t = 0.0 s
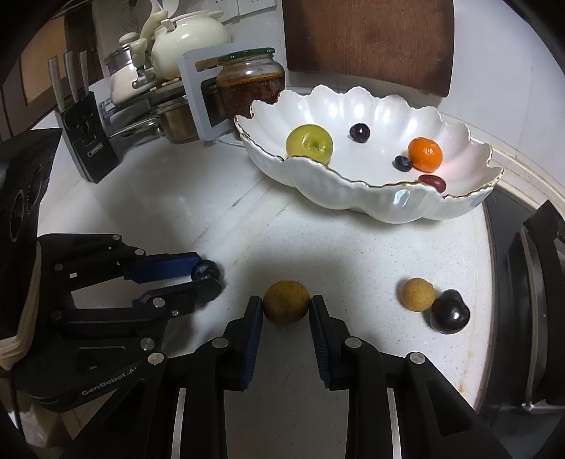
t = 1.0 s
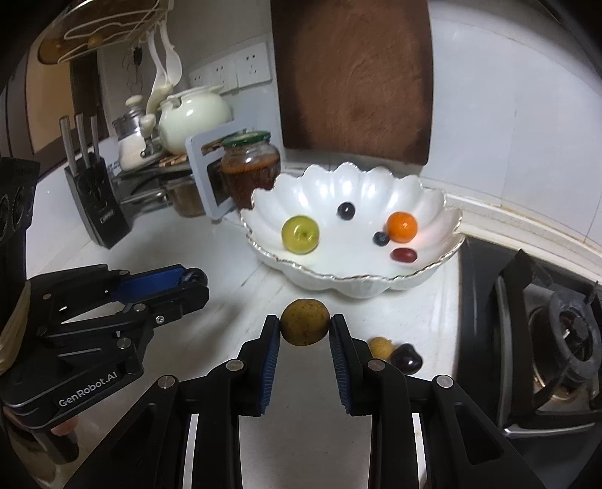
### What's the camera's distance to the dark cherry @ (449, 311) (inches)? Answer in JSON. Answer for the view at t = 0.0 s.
{"estimate_in": 3.9}

